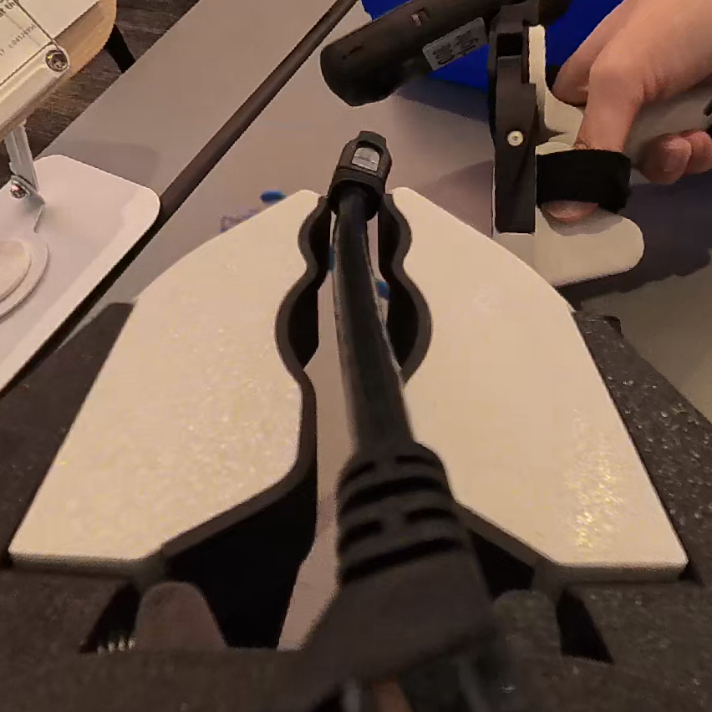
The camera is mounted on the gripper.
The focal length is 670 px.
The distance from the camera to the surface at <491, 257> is 10.6 cm.
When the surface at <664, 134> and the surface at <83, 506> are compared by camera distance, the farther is the surface at <664, 134>.
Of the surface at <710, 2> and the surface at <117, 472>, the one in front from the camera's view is the surface at <117, 472>.
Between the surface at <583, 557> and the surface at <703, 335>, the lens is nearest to the surface at <583, 557>.
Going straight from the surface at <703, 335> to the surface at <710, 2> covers 15.4 cm.
